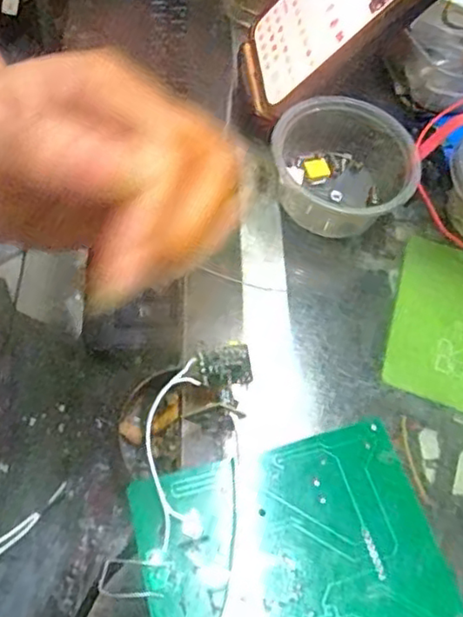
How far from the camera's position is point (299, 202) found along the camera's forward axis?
13.67 inches

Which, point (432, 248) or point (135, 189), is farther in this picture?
point (432, 248)

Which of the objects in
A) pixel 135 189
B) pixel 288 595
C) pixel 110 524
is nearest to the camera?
pixel 135 189

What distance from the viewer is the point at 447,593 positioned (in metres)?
0.26

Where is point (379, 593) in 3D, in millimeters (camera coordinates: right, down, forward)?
(55, 103, 260)

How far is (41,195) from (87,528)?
27.0 centimetres

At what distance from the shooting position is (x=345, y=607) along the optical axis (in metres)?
0.26

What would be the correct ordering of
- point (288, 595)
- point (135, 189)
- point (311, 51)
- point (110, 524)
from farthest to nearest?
point (110, 524) → point (311, 51) → point (288, 595) → point (135, 189)

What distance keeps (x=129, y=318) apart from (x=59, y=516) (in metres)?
0.12

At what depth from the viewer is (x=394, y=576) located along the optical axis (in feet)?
0.87

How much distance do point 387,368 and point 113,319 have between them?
0.18m

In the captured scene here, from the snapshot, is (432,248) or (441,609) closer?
(441,609)

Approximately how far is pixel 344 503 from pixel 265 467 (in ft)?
0.11

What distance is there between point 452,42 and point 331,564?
0.935ft

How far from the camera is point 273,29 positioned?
0.36 m

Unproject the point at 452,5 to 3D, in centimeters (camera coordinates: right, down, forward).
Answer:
(12.7, -17.3, 33.7)

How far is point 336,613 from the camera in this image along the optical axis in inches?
10.03

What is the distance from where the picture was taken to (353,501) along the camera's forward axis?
27.5 cm

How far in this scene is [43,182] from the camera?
0.17 metres

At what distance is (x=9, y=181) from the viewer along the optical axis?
0.17 meters

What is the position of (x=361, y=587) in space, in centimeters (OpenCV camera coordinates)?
(4.8, 10.1, 26.0)

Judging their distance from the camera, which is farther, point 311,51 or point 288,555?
point 311,51
